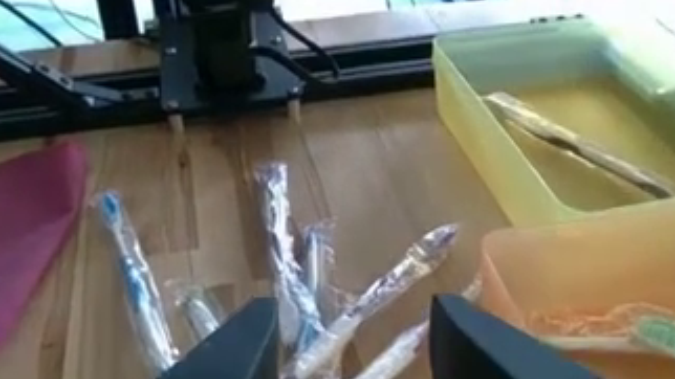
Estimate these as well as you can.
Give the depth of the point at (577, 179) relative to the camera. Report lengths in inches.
21.2 inches
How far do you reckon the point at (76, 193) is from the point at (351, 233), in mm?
214 millimetres
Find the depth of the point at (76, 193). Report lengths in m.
0.513 metres
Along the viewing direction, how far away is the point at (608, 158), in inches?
21.1 inches
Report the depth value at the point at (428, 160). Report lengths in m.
0.562 metres
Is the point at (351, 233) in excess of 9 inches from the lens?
yes
